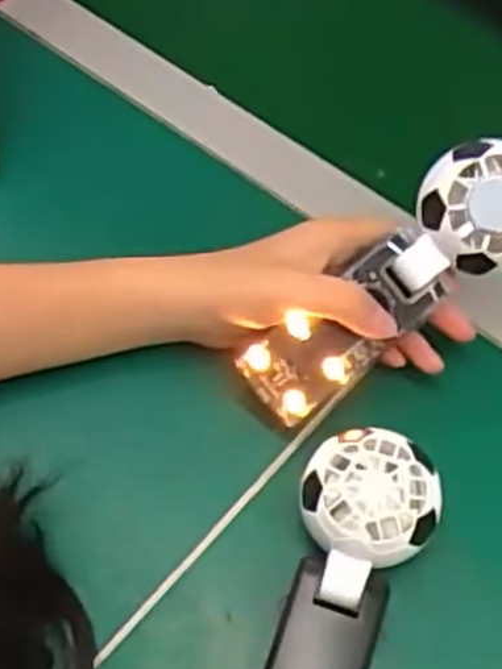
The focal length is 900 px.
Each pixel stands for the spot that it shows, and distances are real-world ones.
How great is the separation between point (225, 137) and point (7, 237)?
15.0 cm

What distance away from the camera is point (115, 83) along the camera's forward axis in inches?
23.66

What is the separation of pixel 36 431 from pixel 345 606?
19.5 cm

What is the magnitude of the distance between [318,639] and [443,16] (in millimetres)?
566

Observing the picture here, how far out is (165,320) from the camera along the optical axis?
46.3cm

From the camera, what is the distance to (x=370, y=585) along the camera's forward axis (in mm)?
402

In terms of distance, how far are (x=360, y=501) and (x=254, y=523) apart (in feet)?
0.221

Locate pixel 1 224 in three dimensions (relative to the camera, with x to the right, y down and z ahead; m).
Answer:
(-0.155, -0.068, 0.565)

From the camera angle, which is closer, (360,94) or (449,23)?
(449,23)

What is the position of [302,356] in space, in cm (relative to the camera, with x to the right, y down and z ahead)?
(2.5, 1.1, 44.9)

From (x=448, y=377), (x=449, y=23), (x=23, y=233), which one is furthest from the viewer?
(x=449, y=23)

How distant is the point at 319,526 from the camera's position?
1.326ft

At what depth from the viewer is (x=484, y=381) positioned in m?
0.479

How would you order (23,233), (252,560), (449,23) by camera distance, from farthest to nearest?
(449,23) > (23,233) > (252,560)

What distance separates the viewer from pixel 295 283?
43.9 cm

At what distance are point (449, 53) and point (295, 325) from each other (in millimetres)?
449

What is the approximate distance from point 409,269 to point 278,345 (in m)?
0.074

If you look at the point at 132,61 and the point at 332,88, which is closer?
the point at 132,61

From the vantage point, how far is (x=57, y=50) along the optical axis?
62.1 cm

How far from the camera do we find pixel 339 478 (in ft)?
1.316

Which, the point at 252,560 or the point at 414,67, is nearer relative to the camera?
the point at 252,560

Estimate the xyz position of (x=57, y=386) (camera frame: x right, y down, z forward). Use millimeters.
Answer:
(-106, 29, 488)

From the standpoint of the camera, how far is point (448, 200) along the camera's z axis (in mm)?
435
